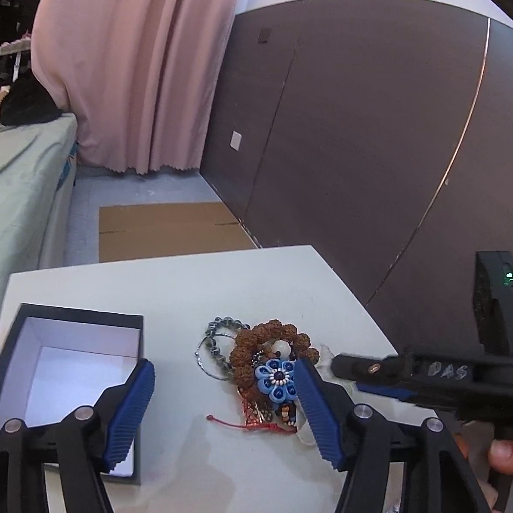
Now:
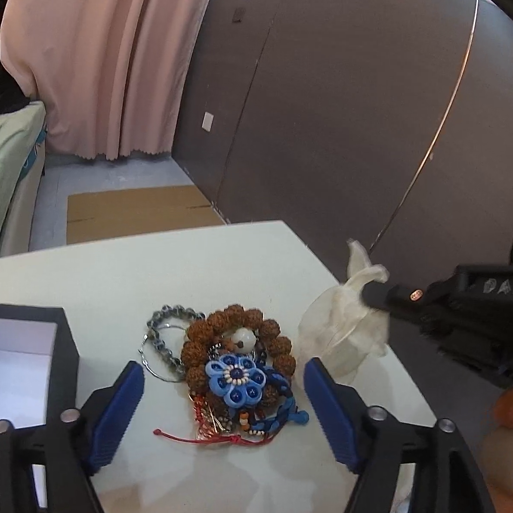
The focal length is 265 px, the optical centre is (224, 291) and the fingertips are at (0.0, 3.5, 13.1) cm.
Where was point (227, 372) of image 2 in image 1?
[272, 375]
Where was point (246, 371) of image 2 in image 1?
[287, 373]
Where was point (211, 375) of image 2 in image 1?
[260, 377]
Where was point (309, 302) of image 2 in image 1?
[335, 321]
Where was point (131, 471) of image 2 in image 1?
[186, 451]
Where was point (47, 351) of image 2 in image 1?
[123, 352]
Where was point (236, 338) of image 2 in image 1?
[275, 348]
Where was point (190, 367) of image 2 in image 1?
[237, 366]
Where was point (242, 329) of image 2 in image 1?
[280, 340]
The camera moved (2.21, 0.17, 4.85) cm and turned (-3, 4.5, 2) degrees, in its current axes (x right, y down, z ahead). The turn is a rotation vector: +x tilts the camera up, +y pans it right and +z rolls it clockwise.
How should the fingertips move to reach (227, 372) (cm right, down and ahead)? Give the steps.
Match in image 1: (272, 375)
Lens distortion: too large to triangulate
Estimated depth ≈ 16.5 cm
Right of the camera ≈ 0.2 cm
Down from the camera ≈ 5.2 cm
Offset = (right, down, depth) − fingertips = (0.2, 5.2, 16.5) − (0.0, 3.5, 13.1) = (0.2, 1.7, 3.4) cm
Between the fingers? no
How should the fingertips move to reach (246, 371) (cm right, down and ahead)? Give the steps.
Match in image 1: (287, 373)
Lens distortion: too large to triangulate
Estimated depth ≈ 16.6 cm
Right of the camera ≈ 1.4 cm
Down from the camera ≈ 5.2 cm
Offset = (right, down, depth) − fingertips = (1.4, 5.2, 16.6) − (0.0, 3.5, 13.1) = (1.4, 1.7, 3.5) cm
Between the fingers? no
